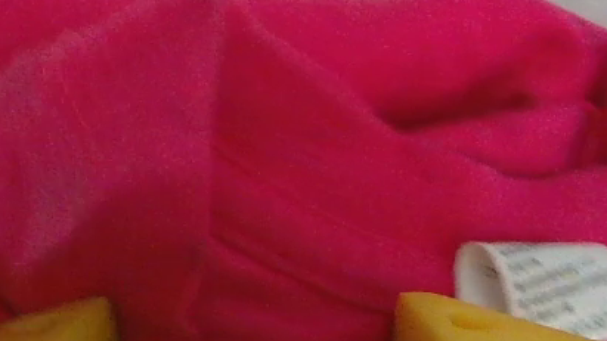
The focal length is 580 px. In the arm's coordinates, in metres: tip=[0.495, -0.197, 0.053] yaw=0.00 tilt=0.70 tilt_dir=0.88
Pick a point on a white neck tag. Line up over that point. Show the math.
White neck tag: pixel (550, 291)
Spot straight below the gripper: (250, 324)
Gap right in the picture ≈ 0.042 m
Gap up in the picture ≈ 0.004 m
Picture right, in the arm's axes = (cos(yaw), sin(yaw)) = (cos(0.00), sin(0.00)) = (1.000, 0.000)
Picture up, in the arm's axes = (-sin(yaw), cos(yaw)) = (0.000, 1.000)
Move = gap right * picture right + gap up * picture up = 0.042 * (1.000, 0.000) + 0.004 * (0.000, 1.000) = (0.042, 0.004) m
New position = tip + move = (0.495, -0.197) + (0.042, 0.004) = (0.537, -0.193) m
Distance to move = sqrt(0.042^2 + 0.004^2) = 0.042 m
Already lined up (within 0.02 m)? 0.042 >= 0.02, so no
